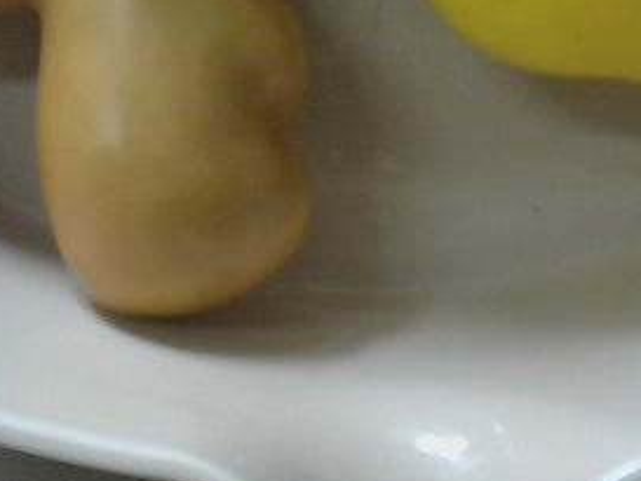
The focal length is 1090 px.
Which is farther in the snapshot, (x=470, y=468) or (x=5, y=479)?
(x=5, y=479)

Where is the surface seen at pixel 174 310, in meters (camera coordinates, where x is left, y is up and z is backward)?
(0.021, -0.010, -0.159)

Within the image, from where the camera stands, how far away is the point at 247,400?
0.15m

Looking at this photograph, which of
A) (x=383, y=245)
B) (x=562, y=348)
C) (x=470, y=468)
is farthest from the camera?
(x=383, y=245)

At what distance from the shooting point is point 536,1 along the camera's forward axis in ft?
0.44

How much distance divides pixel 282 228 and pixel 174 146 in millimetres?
19

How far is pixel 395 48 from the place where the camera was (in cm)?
18.0

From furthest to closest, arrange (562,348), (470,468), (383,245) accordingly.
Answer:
(383,245), (562,348), (470,468)

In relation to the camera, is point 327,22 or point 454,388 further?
point 327,22

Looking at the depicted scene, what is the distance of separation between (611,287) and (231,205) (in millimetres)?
62

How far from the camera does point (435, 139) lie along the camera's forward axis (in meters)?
0.18

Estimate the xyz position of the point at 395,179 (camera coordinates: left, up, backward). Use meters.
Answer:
(-0.012, 0.010, -0.181)

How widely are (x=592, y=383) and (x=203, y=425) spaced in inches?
2.12

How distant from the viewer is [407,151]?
0.18 meters

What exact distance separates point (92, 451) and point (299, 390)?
3.3 cm

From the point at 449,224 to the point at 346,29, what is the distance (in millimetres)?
36

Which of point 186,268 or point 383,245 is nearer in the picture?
point 186,268

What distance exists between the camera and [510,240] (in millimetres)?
178

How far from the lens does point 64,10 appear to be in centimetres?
15.1

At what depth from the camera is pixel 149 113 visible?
146 millimetres

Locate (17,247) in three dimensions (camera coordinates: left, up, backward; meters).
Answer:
(0.047, -0.001, -0.170)

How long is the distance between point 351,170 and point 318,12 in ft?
0.08

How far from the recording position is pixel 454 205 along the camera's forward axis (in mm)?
180
